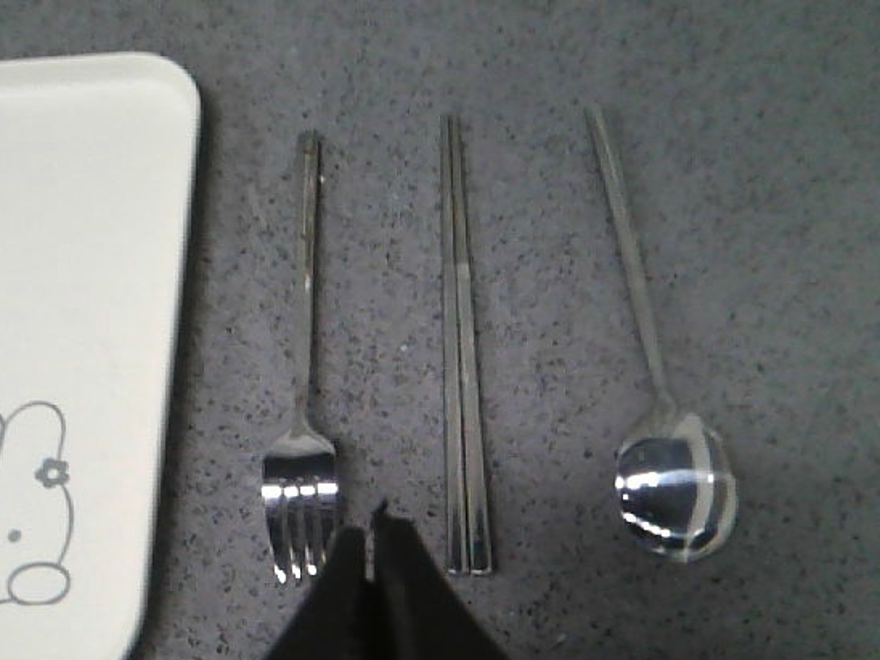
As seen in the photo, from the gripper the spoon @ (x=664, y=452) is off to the right.
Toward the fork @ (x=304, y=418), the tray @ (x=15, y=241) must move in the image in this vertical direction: down.
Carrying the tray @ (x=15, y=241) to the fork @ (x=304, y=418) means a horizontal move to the right in the frame.
